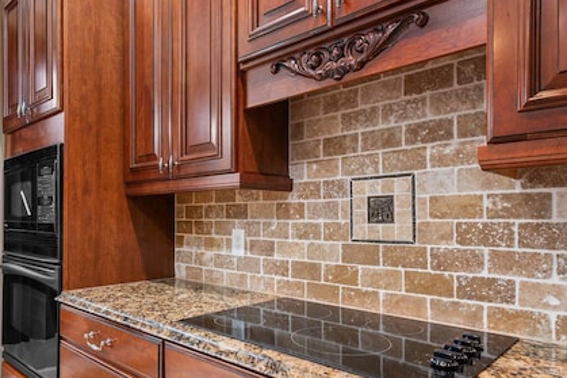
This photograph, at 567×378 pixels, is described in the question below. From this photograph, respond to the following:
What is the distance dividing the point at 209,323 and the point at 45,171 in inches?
44.8

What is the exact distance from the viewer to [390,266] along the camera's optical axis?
4.89ft

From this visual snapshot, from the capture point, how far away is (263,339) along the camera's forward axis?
114 centimetres

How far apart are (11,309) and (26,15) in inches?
59.9

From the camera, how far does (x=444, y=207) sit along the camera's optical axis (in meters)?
1.40

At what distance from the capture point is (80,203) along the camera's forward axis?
1808 mm

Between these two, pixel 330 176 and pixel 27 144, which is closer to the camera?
pixel 330 176

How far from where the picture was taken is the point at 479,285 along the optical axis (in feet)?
4.33

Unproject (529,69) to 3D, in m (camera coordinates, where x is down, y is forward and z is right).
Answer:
(-0.24, 0.94, 0.48)

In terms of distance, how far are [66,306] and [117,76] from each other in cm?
107

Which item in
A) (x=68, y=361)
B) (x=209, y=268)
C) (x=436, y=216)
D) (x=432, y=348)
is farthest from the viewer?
(x=209, y=268)

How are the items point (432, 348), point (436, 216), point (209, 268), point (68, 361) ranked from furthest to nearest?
point (209, 268) > point (68, 361) > point (436, 216) > point (432, 348)

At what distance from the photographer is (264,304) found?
1.61 metres

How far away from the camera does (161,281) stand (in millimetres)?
2066

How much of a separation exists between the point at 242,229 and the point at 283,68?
777 mm

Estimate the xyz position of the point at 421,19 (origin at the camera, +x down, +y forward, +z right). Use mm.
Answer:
(-420, 1147, 338)

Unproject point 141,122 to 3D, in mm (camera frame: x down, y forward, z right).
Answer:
(-300, 1905, -647)

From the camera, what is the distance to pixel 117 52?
1.99 metres

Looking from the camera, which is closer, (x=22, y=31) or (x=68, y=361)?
(x=68, y=361)

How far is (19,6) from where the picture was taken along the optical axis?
2.15 meters

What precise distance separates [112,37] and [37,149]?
64 centimetres

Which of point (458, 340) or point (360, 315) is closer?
point (458, 340)

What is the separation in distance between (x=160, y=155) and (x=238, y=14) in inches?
25.8
